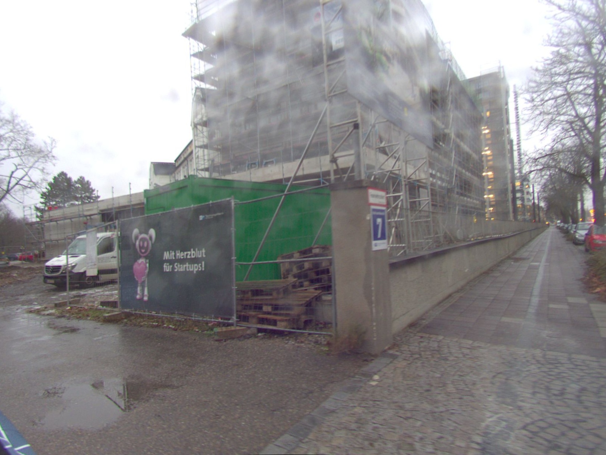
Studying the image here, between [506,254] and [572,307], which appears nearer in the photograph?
[572,307]

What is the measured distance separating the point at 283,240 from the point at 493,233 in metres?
9.25

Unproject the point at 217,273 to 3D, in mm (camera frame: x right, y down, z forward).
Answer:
(-1317, 676, 5735)

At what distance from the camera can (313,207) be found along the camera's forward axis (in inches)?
413

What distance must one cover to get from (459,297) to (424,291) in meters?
2.32

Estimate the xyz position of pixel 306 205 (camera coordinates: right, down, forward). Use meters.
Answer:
(0.07, -0.59, 10.27)

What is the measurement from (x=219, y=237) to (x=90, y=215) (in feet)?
119

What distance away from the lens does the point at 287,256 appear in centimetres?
931

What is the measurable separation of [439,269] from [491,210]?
69.3 m

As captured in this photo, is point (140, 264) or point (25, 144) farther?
point (25, 144)

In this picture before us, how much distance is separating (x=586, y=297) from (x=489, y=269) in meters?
4.56

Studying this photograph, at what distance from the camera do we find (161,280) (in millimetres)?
6624

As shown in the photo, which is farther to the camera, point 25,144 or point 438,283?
point 25,144

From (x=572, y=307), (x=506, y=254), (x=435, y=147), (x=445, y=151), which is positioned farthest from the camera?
(x=445, y=151)

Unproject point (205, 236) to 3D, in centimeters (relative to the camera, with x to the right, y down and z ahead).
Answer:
(-157, 13, 600)

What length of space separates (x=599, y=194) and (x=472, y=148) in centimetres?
3994

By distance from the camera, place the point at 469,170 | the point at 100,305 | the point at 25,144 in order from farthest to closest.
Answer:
the point at 469,170
the point at 25,144
the point at 100,305

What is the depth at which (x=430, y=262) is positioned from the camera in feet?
21.4

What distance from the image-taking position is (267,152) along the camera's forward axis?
2898 centimetres

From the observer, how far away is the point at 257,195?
9.06m

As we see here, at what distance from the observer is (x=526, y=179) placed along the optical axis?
991 inches

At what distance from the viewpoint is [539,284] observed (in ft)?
30.3

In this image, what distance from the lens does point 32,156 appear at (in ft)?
82.0
